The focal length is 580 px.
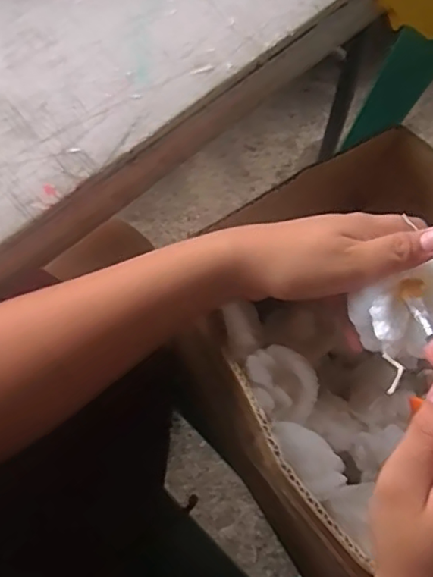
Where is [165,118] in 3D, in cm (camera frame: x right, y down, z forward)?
(-3.0, -10.2, 34.4)

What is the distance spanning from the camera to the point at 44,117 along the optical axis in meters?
0.34

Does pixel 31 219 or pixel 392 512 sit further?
pixel 31 219

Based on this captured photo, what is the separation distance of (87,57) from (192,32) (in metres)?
0.07

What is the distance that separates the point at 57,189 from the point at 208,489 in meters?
0.74

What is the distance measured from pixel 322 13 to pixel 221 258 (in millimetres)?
182

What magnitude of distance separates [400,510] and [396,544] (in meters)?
0.02

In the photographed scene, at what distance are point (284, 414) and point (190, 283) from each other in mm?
199

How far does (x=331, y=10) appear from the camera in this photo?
372 millimetres

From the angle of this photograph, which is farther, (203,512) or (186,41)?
(203,512)

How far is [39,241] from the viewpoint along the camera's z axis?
0.34 m

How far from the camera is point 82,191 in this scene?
1.094 ft

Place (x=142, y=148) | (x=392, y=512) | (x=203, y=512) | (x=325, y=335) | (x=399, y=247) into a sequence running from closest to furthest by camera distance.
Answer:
(x=392, y=512) < (x=399, y=247) < (x=142, y=148) < (x=325, y=335) < (x=203, y=512)

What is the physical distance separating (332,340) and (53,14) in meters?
0.35

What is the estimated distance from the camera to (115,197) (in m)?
0.35

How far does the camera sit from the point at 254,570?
36.60 inches

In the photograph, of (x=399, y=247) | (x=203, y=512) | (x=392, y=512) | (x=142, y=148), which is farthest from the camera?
(x=203, y=512)

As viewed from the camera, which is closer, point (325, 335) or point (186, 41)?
point (186, 41)

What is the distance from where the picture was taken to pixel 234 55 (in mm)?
356

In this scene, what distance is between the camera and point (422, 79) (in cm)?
52.8

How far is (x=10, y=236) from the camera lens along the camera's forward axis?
32.3 cm

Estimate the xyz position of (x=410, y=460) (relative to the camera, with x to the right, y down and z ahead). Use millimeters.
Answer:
(89, 79, 263)

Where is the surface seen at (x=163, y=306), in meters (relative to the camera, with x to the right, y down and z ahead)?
(-0.030, 0.010, 0.332)
